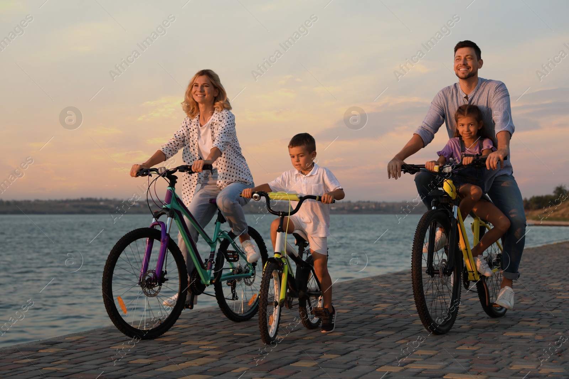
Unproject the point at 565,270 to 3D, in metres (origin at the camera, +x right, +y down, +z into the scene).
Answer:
(5.12, 1.47, 10.29)

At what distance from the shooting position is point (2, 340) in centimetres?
899

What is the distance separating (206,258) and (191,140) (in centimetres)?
120

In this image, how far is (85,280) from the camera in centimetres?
1864

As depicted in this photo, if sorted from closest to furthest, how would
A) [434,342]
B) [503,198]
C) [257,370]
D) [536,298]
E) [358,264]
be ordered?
1. [257,370]
2. [434,342]
3. [503,198]
4. [536,298]
5. [358,264]

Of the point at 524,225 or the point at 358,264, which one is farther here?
the point at 358,264

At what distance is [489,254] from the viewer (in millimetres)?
5520

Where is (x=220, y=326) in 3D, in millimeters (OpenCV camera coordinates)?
(-604, 1292, 5324)

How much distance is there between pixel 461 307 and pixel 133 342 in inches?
141

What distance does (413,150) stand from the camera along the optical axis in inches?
210

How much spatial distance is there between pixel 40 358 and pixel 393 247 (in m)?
30.1

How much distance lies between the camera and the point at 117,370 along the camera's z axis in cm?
366

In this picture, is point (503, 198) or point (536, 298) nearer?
point (503, 198)

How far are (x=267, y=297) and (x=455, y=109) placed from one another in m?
2.63

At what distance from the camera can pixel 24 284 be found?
706 inches

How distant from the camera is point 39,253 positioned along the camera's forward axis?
32.9 metres

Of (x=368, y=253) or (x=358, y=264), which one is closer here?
(x=358, y=264)

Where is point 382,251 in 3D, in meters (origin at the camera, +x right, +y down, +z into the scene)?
(4.88, 3.09, 28.06)

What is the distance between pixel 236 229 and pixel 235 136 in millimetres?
921

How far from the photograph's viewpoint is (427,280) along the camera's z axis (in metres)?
4.76

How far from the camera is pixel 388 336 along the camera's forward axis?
4.66 metres

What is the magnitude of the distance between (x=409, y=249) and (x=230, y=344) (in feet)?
92.6

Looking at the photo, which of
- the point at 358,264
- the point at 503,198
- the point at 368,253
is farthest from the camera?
the point at 368,253
